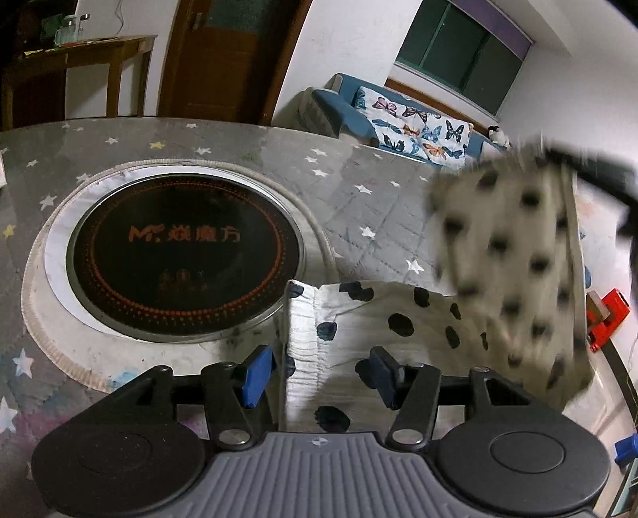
1. What depth would a depth sensor at the camera report for point (456,104)? Tell me briefly.
Point (456,104) lies at roughly 2.47 meters from the camera.
2. In terms of distance from the camera, does the blue sofa near (398,115) exceed the table near (239,147)? Answer yes or no.
Yes.
3. Could you figure out which of point (529,135) and the round black induction hob near (183,251) is farther away? Answer in a sentence.
Of the pair point (529,135) and the round black induction hob near (183,251), the one farther out is point (529,135).
4. Find the distance between point (222,226) and the camera. Tell me briefly.
The camera sees point (222,226) at a depth of 0.28 meters.
5. How much more remote from the camera is point (214,98) than point (149,111)? Answer in a sentence.
Subtracting the depth of point (149,111) from that of point (214,98) gives 0.26 meters.
6. For this image, determine the depth of point (426,177). Tell me briefly.
The camera sees point (426,177) at a depth of 0.61 meters.
7. Find the distance between point (378,111) and the camera. Tell me briefly.
Point (378,111) lies at roughly 1.82 meters from the camera.
8. How far do you reckon the table near (239,147) is from the blue sofa near (398,115)? Answer in a sentence.
The distance of the table near (239,147) from the blue sofa near (398,115) is about 1.91 meters.
